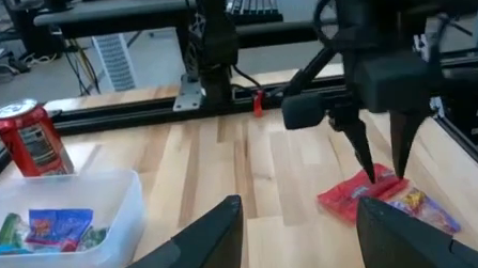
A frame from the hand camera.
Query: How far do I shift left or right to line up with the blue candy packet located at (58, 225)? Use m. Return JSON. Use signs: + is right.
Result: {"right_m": -0.260}
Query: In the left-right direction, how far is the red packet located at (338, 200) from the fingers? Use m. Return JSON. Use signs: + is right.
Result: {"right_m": 0.075}
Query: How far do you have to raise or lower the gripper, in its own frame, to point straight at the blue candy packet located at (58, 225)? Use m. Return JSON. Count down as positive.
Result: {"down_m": 0.168}
